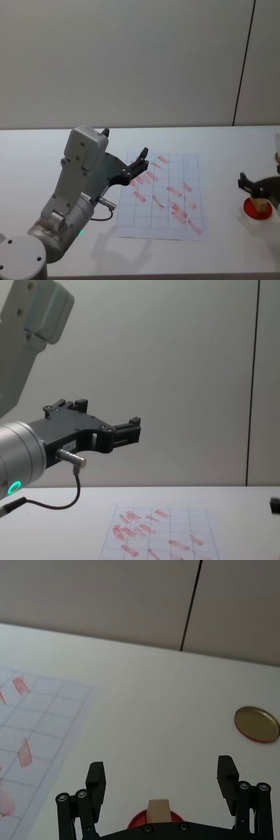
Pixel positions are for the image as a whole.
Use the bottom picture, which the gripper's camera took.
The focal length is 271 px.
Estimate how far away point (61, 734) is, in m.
0.32
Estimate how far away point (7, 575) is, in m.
0.42
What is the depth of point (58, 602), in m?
0.44
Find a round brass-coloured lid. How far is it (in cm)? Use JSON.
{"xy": [257, 722], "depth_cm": 37.2}
